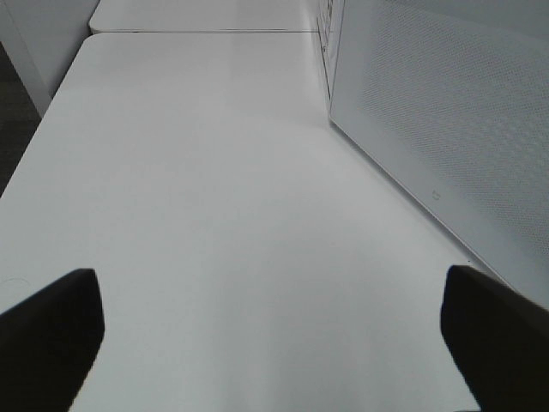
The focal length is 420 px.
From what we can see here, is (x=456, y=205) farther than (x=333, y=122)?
No

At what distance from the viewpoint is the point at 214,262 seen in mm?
404

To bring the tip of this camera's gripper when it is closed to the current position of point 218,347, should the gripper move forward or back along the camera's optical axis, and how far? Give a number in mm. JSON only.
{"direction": "forward", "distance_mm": 228}

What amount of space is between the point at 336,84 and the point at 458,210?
7.91 inches

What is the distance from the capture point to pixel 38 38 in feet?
1.904

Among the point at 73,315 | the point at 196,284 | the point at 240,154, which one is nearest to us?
the point at 73,315

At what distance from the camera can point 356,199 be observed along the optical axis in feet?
1.492

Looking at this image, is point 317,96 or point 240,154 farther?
point 317,96

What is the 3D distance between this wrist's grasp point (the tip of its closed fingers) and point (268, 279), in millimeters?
275

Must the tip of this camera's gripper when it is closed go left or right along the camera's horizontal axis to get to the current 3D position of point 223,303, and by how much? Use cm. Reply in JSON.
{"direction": "left", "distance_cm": 4.4}

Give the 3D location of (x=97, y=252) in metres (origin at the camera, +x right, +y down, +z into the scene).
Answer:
(-0.170, 0.063, 0.412)

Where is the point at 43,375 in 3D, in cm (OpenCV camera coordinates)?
(-5.0, 4.1, 9.2)

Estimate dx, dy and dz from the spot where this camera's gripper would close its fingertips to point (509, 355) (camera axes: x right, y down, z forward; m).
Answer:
(0.051, 0.005, -0.028)

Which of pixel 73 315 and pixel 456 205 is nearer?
pixel 73 315

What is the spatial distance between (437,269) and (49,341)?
1.203 ft

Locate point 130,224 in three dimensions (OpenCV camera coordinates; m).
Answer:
(-0.146, 0.038, 0.436)

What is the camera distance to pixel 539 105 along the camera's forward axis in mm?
284

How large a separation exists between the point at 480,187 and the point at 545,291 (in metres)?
0.093

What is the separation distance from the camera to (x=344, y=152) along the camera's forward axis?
503 millimetres

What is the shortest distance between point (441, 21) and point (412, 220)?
0.193m

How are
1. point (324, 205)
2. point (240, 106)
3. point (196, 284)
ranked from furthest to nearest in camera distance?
point (240, 106), point (324, 205), point (196, 284)

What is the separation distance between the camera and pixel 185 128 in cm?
53.7

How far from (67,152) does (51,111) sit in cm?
9.3

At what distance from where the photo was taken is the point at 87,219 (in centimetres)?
44.1

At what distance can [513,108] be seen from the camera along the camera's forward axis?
0.303 meters

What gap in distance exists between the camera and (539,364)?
83 mm

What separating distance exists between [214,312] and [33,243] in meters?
0.199
